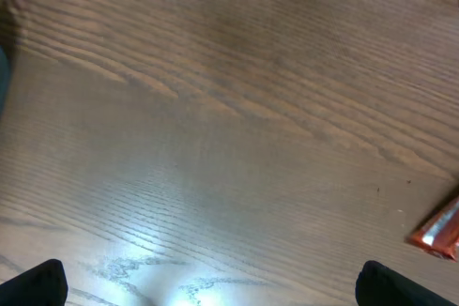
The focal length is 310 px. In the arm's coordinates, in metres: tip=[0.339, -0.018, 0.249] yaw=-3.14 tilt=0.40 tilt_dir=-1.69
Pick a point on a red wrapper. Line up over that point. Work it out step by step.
Red wrapper: at (438, 237)
Where the gripper would land: (198, 184)
Error right in the image ≈ 0.295 m
Error up in the image ≈ -0.062 m
Image right, in the arm's axes = (cos(yaw), sin(yaw)) = (cos(-3.14), sin(-3.14)) = (-1.000, -0.002)
Image up, in the arm's axes = (-sin(yaw), cos(yaw)) = (0.002, -1.000)
Move = error right * image right + error up * image up = 0.295 * (-1.000, -0.002) + (-0.062) * (0.002, -1.000) = (-0.295, 0.061) m
New position = tip + move = (0.339, -0.018) + (-0.295, 0.061) = (0.044, 0.043) m
Distance to move = sqrt((-0.295)^2 + 0.061^2) = 0.301 m
Lined up to begin with (within 0.02 m)? 0.301 >= 0.02, so no
